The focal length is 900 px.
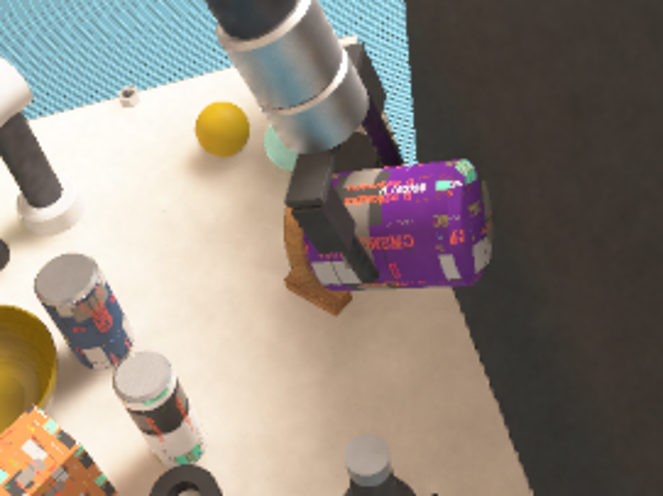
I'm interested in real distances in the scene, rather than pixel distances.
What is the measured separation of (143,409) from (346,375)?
0.22 m

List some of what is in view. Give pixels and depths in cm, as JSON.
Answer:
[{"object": "box", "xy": [45, 482], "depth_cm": 72.7}]

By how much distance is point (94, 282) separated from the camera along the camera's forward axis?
0.86 meters

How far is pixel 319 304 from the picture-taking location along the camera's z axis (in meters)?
0.95

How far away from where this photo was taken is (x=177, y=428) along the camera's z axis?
0.80 meters

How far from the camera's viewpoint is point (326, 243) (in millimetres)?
534

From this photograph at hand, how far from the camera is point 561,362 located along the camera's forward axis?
877mm

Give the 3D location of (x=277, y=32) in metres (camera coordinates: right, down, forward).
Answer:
(-0.027, -0.107, 0.461)

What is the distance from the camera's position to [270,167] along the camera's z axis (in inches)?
43.15

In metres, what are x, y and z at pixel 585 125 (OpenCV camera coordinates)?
(0.179, -0.085, 0.657)

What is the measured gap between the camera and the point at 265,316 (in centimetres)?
95.4

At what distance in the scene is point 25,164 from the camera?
1.00 metres
